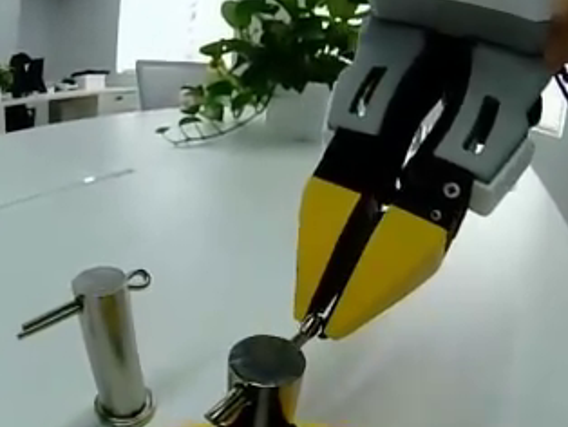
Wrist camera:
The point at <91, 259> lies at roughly two hundred fifty-two millimetres from the camera.
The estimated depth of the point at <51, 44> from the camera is four thousand seven hundred twenty-two millimetres.
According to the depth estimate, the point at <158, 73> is one thousand five hundred ninety-six millimetres from the camera.
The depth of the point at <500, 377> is one hundred eighty-one millimetres.
